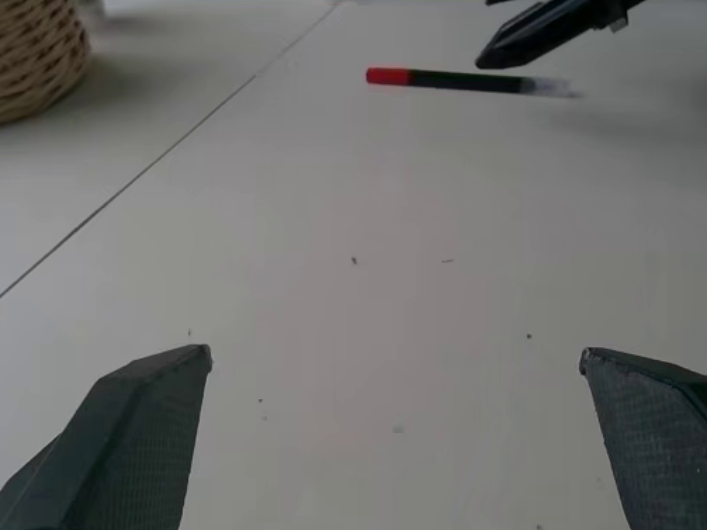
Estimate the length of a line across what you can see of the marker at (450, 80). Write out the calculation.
Physical size ≈ 14.2 cm
Edge pixels: (365, 75), (569, 89)
Size in pixels = √((569 − 365)² + (89 − 75)²) = 204 px
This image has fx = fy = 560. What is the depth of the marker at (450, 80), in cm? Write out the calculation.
Depth = focal length × physical size / size in pixels = 560 × 14.2 / 204 = 39.0 cm
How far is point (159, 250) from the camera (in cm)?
27.7
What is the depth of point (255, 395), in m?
0.205
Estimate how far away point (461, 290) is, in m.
0.238
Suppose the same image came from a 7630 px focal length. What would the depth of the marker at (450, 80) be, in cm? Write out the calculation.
Depth = focal length × physical size / size in pixels = 7630 × 14.2 / 204 = 531.1 cm
